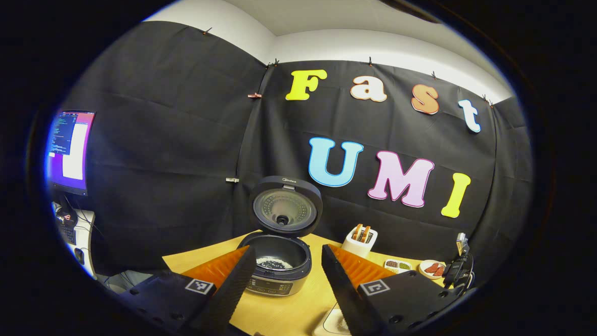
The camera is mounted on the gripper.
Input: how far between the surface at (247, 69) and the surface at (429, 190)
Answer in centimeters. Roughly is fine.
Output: 164 centimeters
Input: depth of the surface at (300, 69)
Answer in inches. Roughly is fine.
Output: 43 inches
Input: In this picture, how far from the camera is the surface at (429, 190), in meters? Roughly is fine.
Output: 0.69 meters
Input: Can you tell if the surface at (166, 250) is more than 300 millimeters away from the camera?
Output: yep
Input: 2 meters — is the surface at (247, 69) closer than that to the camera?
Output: yep
